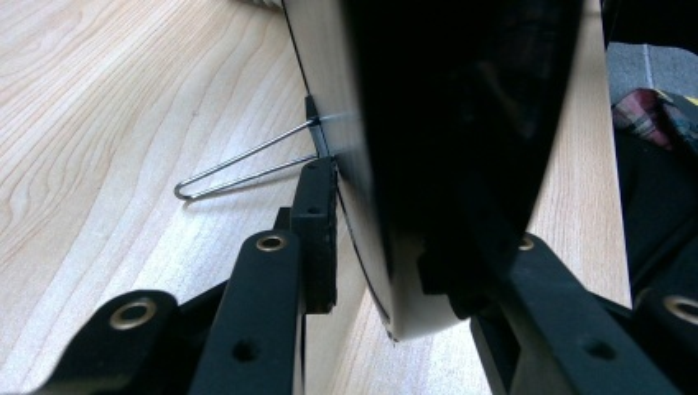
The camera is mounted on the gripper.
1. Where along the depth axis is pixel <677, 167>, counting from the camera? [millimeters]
303 millimeters
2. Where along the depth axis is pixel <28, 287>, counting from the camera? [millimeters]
145 millimeters
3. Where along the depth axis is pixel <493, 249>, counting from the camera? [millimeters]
62 millimeters
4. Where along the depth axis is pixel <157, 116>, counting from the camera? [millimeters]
197 millimeters
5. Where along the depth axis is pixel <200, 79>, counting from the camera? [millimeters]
214 millimeters
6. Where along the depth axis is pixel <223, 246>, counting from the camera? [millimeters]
159 millimeters
